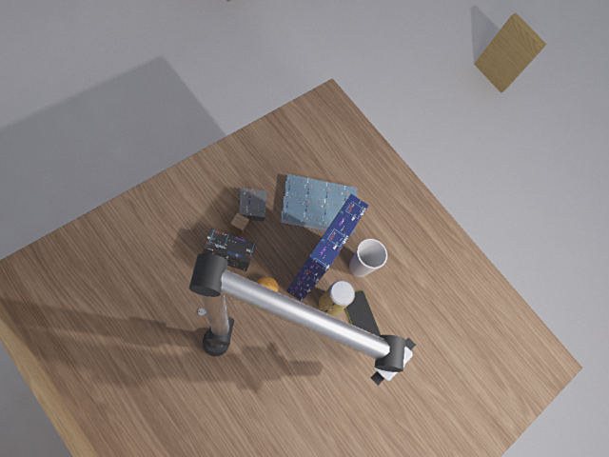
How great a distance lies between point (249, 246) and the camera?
143.0 centimetres

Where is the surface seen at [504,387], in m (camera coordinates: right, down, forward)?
(0.553, 0.437, 1.514)

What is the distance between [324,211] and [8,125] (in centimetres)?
165.1

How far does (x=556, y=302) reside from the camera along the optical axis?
2.66 metres

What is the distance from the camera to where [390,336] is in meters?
1.01

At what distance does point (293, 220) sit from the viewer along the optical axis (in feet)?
5.04

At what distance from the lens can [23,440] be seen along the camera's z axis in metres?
1.95

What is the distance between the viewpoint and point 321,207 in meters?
1.57

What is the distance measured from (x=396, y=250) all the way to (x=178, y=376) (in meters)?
0.70

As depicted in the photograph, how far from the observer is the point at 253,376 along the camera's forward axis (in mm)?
1377

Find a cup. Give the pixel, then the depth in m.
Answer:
[369,257], 1.540 m

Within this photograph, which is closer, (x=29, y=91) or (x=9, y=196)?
(x=9, y=196)

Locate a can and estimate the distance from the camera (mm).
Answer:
(337, 297), 1377 mm

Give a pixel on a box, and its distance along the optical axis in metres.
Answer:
(229, 248), 1.414 metres

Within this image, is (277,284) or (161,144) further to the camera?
(161,144)

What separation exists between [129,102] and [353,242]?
4.995ft

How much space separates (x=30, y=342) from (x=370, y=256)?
894mm

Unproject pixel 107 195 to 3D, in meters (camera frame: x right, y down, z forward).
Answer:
(-0.862, -0.143, 2.370)

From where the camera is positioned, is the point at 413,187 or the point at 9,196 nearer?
the point at 413,187

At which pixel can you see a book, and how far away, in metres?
(312, 202), 1.572 metres

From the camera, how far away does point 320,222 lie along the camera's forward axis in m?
1.55
